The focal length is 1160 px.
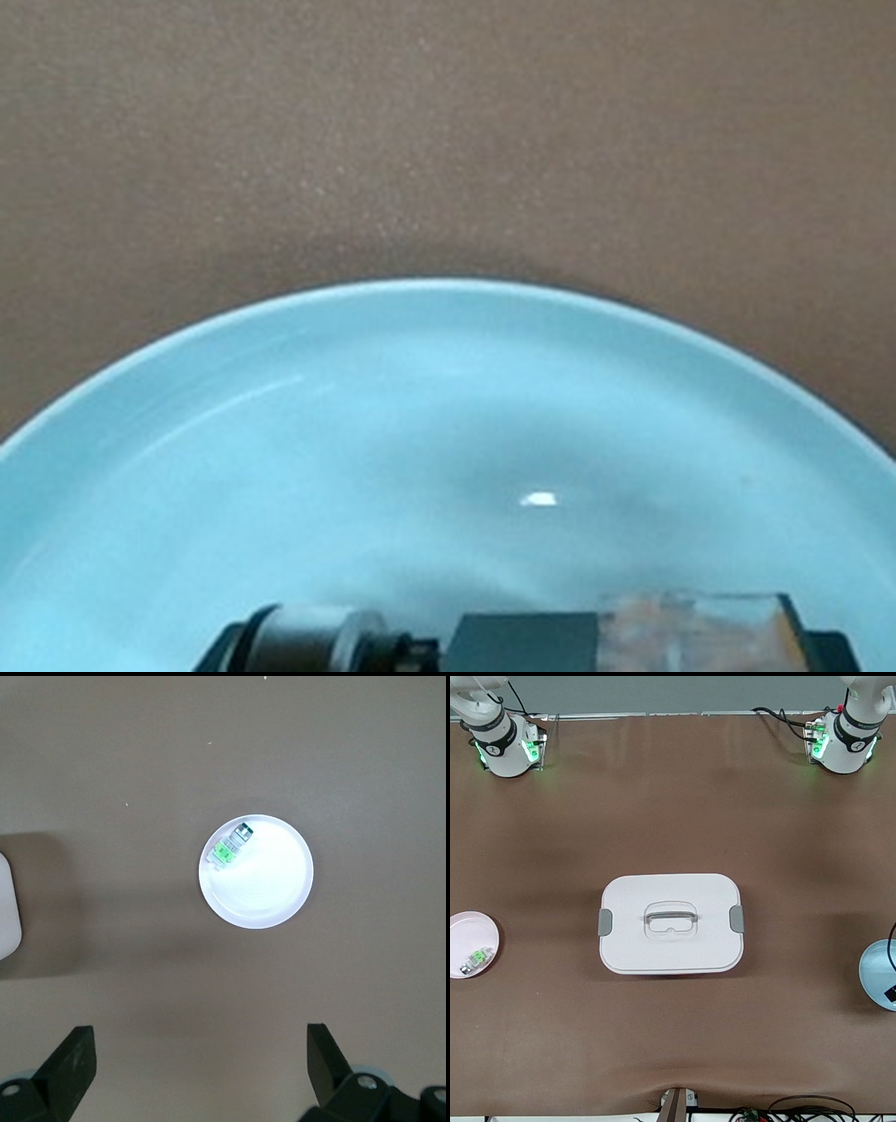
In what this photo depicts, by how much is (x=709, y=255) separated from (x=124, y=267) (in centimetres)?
9.2

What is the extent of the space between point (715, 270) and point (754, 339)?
1.2cm

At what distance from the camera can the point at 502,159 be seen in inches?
7.13

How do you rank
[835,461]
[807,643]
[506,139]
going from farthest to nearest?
[506,139]
[835,461]
[807,643]

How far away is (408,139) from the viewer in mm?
183

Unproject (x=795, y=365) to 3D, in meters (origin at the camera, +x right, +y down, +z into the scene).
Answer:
(0.054, 0.005, 0.175)

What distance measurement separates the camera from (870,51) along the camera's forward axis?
0.563 ft

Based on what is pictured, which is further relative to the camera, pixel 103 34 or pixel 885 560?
pixel 103 34

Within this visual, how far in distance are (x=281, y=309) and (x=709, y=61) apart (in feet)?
0.246

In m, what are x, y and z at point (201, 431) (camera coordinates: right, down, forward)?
(-0.035, 0.014, 0.177)

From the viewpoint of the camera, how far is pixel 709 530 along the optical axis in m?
0.169

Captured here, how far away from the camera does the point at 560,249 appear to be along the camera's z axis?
18.0cm

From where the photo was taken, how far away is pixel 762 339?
0.576 ft

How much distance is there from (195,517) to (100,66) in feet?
0.239

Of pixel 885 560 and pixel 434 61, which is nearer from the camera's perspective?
pixel 885 560

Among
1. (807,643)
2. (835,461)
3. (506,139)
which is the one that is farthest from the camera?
(506,139)

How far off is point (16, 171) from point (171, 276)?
3.0 centimetres

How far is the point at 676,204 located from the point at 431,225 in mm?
38

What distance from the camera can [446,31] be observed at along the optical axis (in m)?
0.182

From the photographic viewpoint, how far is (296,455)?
0.177 metres

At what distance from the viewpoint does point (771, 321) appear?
175mm

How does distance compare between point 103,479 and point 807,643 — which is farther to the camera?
point 103,479

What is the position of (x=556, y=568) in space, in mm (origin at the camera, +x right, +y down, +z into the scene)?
(17, 35, 174)
